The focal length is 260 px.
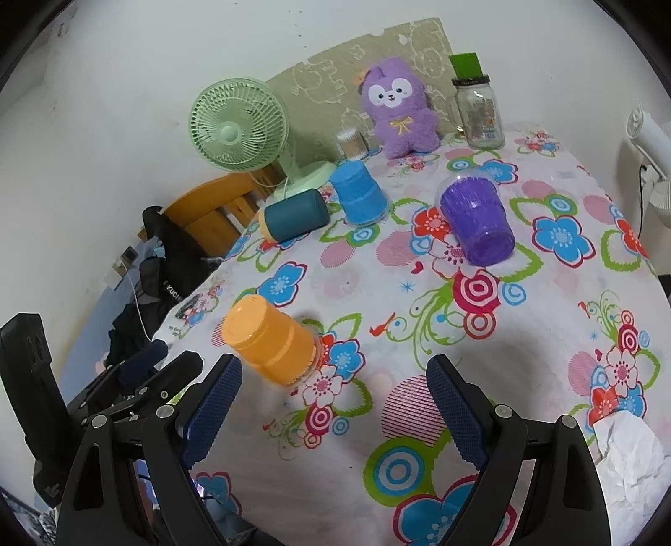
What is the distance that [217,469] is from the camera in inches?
8.12

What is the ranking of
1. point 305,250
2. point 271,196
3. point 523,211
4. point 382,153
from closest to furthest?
1. point 523,211
2. point 305,250
3. point 382,153
4. point 271,196

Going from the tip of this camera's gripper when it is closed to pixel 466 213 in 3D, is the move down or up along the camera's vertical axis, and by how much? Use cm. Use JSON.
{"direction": "up", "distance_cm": 10.6}

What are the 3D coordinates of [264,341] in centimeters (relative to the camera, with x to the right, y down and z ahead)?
(-5.7, 4.5, 20.6)

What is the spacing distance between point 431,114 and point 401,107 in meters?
0.065

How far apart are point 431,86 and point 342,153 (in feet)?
0.936

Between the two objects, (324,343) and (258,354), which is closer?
(258,354)

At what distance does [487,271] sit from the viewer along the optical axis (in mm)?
225

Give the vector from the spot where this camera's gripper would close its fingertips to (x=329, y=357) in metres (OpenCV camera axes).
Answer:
(-0.005, 0.032, 0.119)

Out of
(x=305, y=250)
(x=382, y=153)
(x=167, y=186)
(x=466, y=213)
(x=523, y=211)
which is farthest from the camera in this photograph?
(x=167, y=186)

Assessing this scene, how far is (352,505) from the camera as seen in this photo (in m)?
0.143

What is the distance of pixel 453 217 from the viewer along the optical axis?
0.759 feet

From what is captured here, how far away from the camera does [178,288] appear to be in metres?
0.912

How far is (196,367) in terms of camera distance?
153 millimetres

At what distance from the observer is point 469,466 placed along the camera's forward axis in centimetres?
12.8

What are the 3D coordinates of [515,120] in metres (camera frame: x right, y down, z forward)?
(0.424, -0.389, 0.392)

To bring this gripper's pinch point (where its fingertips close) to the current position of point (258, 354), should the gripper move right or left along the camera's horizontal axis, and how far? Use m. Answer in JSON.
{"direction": "left", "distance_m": 0.065}

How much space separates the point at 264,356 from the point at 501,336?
0.665 feet

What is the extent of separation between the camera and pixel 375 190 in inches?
13.26

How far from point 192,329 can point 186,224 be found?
0.732 metres

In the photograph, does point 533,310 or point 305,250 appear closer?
point 533,310

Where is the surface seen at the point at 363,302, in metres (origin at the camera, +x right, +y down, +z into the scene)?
(0.032, 0.016, 0.275)

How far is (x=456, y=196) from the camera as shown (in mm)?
224

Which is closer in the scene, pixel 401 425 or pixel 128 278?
pixel 401 425

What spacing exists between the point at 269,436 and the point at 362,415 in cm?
9.6

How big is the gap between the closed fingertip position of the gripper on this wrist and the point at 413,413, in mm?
98

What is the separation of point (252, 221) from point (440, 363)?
0.586 meters
